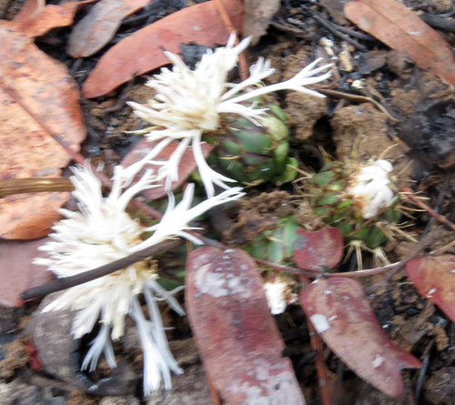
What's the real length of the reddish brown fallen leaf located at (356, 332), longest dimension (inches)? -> 1.1 in or so.
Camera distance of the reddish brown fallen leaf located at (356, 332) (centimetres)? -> The reddish brown fallen leaf located at (356, 332) sits about 13.7 cm away.
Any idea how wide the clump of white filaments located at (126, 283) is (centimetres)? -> 5.1 cm wide.
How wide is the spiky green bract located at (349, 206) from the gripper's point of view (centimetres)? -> That'd be about 2.0 cm.
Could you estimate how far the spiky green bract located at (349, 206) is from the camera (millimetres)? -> Around 162 mm.
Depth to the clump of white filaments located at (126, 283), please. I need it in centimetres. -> I'd estimate 15.0 cm.
